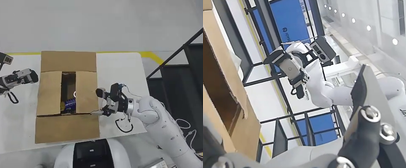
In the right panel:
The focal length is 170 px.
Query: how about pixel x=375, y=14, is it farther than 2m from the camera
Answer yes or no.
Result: yes
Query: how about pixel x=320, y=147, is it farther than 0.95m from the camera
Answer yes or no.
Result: no
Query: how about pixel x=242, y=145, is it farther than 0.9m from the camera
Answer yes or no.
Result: no
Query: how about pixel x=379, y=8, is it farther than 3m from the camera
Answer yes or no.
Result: yes
